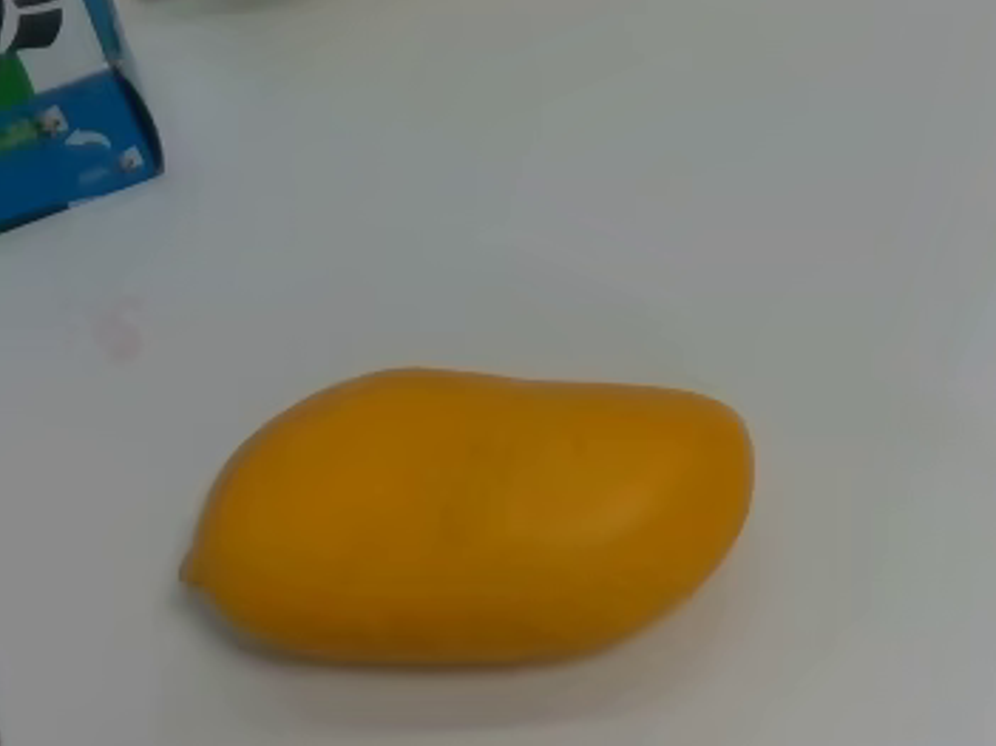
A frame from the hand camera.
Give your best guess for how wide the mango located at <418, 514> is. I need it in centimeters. 6.3 cm
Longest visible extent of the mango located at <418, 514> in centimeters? 11.5 cm
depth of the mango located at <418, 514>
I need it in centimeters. 35.0 cm
